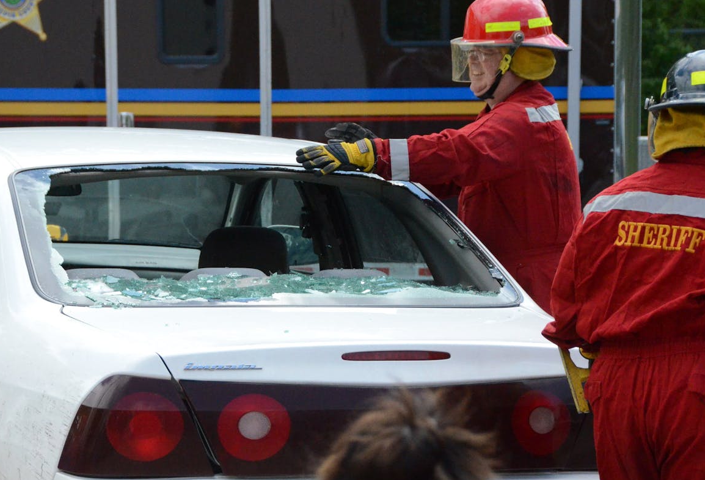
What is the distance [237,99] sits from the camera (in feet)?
48.9

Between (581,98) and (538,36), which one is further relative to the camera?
(581,98)

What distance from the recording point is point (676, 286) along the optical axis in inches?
212

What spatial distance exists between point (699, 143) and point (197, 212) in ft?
24.6

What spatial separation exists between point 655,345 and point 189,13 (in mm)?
9718

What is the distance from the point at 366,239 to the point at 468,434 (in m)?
5.89

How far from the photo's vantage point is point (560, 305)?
19.2 ft

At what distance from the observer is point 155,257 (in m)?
11.0

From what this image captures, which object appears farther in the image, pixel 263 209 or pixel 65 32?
pixel 65 32

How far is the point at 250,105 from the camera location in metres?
14.9

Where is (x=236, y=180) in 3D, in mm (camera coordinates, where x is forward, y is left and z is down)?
(8903, 409, -209)

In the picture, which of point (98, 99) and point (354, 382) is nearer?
point (354, 382)

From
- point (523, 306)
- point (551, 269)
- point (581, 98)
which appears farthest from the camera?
point (581, 98)

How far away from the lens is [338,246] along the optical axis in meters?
8.96

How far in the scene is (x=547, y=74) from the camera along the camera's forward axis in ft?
29.0

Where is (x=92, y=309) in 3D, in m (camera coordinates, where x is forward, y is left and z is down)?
(6.07, 0.62, 0.17)

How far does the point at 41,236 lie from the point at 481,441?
3.46 metres

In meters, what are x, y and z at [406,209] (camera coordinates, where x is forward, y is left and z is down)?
(7.86, -0.17, -0.10)

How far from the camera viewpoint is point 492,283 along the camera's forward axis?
23.7 feet

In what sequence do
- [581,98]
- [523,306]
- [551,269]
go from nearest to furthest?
[523,306] → [551,269] → [581,98]

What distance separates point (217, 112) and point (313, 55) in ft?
2.21

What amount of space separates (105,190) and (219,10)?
1301mm

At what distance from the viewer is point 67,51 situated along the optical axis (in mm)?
14953
